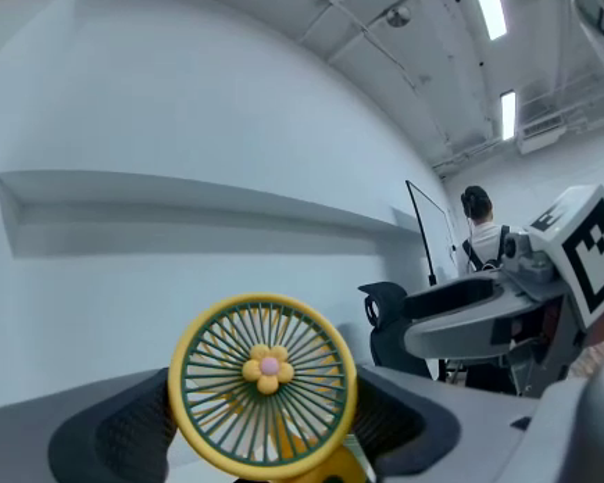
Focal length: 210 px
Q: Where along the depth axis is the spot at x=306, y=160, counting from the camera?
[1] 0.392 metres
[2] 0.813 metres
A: 2
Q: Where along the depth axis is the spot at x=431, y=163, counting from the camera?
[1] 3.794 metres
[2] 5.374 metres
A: 1
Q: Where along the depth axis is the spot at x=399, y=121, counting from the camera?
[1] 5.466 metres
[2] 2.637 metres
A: 2
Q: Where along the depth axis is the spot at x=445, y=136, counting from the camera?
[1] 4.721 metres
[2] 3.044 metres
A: 2
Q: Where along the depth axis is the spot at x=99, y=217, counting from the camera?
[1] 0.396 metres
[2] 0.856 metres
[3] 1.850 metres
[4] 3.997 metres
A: 1
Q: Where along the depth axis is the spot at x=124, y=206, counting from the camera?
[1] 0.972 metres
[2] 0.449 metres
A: 2
